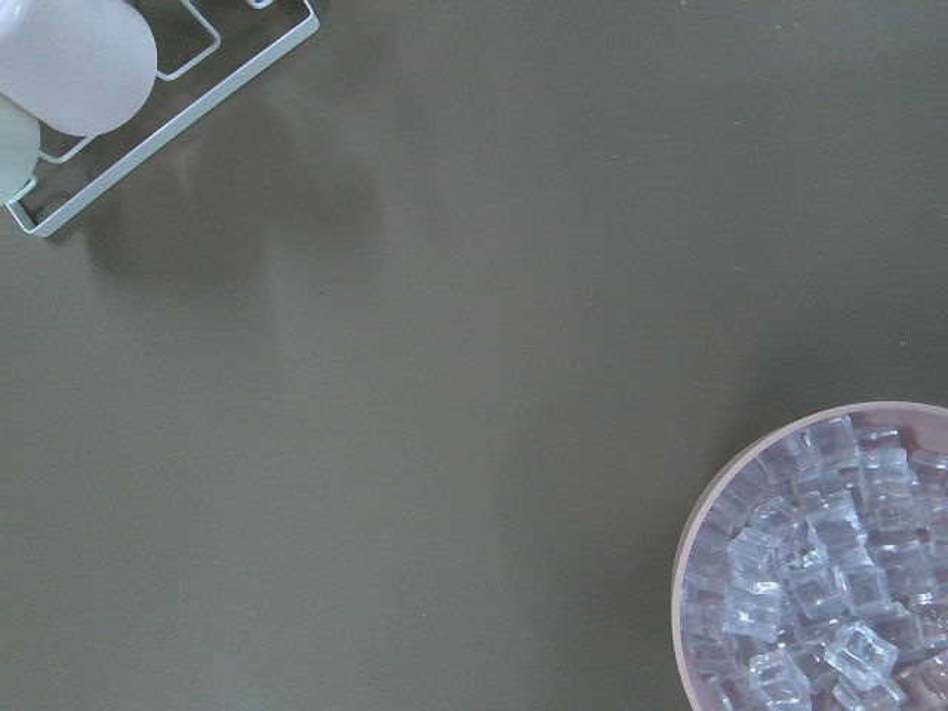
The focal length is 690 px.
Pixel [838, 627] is 0.06 m above the table.
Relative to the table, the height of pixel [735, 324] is 0.00 m.
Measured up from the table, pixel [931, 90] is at 0.00 m.
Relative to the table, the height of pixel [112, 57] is 0.11 m.
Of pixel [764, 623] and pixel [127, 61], pixel [127, 61] is higher.
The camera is 0.42 m above the table.
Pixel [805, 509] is 0.07 m above the table.
